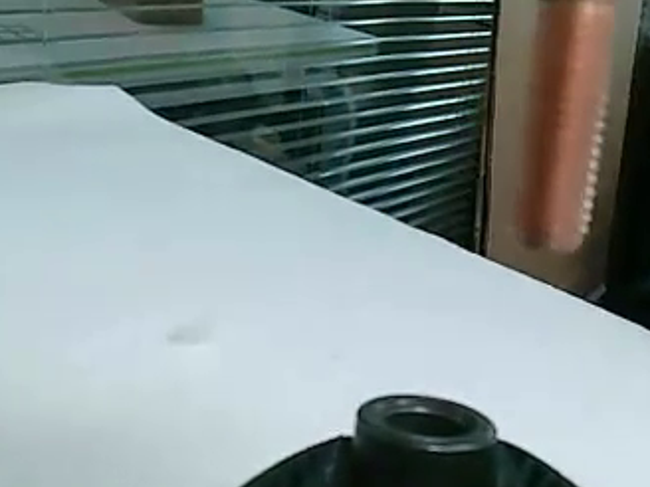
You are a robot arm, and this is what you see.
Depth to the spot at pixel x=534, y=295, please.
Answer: 19.4 inches, roughly.
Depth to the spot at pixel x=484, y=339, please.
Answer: 17.3 inches, roughly.
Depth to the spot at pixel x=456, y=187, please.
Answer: 49.9 inches, roughly.
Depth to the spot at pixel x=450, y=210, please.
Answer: 50.1 inches, roughly.
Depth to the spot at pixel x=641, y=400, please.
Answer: 15.6 inches, roughly.
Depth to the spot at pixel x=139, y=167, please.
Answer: 24.4 inches, roughly.
